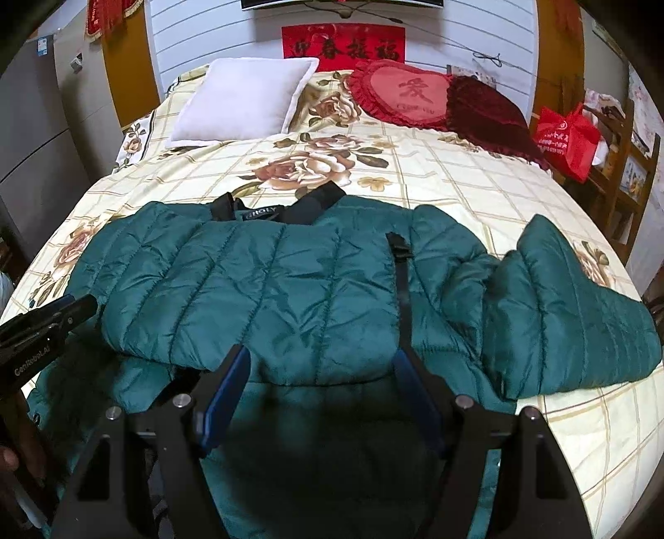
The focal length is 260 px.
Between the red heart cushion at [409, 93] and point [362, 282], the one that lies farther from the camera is the red heart cushion at [409, 93].
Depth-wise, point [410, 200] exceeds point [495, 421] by 0.268 meters.
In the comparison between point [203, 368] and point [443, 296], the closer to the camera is point [203, 368].
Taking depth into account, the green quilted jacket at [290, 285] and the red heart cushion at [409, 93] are 0.919 meters apart.
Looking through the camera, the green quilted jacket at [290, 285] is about 0.179 meters away.
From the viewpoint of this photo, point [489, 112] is 0.655 meters away.
